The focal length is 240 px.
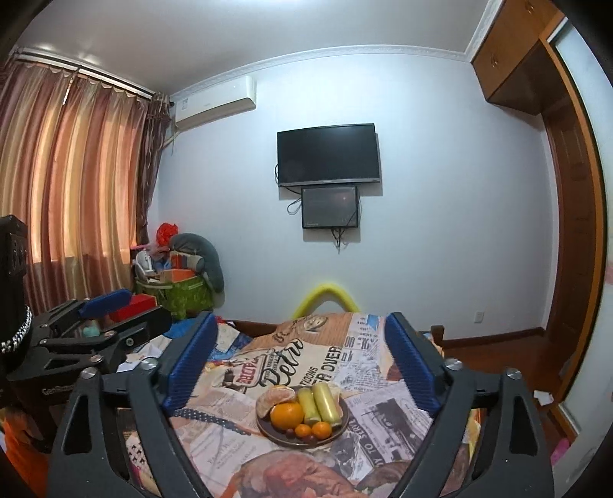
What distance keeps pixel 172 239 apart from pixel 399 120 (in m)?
2.09

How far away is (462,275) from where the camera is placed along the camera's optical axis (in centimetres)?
146.5

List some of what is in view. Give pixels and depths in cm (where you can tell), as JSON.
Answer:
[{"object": "dark round plate", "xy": [293, 443], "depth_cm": 32.7}, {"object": "curtains", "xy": [69, 191]}]

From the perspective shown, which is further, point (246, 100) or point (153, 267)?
point (153, 267)

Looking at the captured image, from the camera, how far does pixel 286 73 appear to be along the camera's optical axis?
5.289ft

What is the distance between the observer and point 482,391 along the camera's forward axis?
60 mm

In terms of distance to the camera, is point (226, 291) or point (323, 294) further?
point (226, 291)

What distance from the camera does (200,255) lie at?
71.01 inches

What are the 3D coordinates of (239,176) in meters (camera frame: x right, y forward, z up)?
(-0.490, 1.823, 0.634)

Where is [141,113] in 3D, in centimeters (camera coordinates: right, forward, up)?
(-157.6, 166.6, 140.1)

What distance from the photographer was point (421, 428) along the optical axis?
0.34m

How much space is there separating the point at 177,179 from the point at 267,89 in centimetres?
119.0

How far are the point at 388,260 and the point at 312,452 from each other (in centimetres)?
145.8

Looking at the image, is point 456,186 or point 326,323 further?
point 456,186

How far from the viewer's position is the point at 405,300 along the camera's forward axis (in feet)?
5.25

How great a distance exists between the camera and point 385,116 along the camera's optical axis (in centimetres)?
147.4

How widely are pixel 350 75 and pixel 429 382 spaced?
208.5 centimetres

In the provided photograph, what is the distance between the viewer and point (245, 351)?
819 mm
